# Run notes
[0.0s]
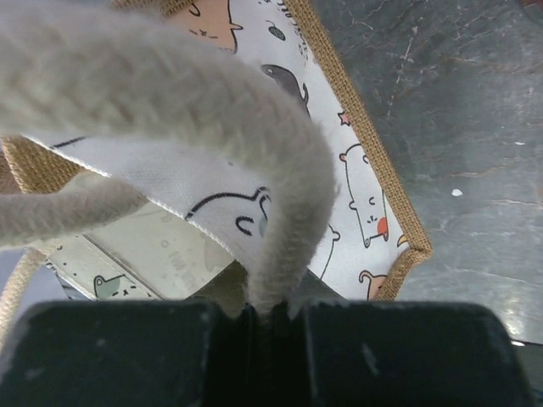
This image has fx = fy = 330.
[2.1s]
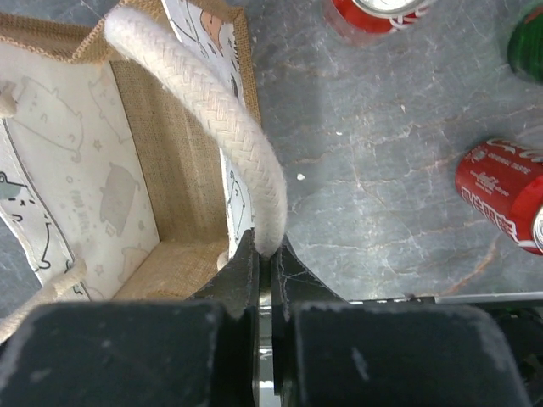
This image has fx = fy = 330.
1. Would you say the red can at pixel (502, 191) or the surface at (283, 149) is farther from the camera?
the surface at (283, 149)
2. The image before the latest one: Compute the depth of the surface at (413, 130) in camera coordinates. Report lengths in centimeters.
26 centimeters
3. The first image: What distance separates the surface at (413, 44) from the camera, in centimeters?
24 centimeters
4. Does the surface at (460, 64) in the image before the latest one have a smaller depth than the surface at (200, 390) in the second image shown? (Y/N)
N
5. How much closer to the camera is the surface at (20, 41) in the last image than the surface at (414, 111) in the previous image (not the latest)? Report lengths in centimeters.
9 centimeters
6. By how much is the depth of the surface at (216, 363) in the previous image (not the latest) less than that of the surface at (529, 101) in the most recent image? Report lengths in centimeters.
25 centimeters
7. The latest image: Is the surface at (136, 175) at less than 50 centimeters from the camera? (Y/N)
Y
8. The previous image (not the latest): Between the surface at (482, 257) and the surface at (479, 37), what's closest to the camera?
the surface at (479, 37)
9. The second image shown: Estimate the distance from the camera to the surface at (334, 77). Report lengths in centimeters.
29 centimeters
